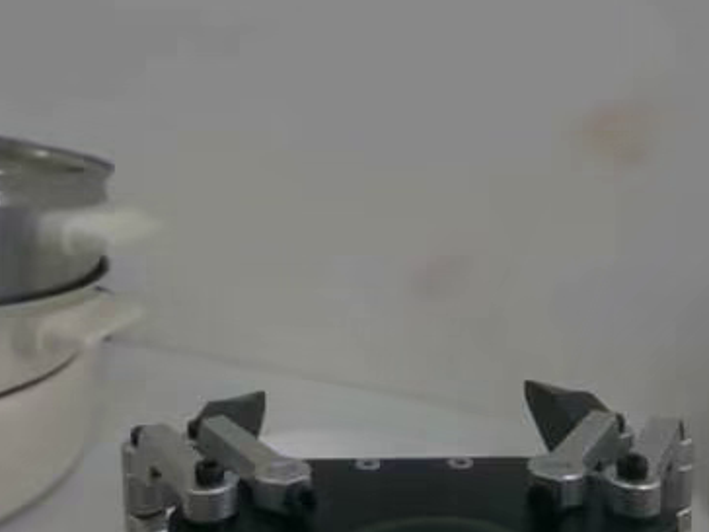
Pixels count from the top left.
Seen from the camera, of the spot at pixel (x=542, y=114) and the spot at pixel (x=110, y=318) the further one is the spot at pixel (x=542, y=114).
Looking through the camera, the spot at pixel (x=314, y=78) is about 66.4 cm away.
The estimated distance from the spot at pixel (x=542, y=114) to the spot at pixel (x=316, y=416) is 37.6 cm.
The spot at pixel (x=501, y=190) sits 66.0 cm from the camera.
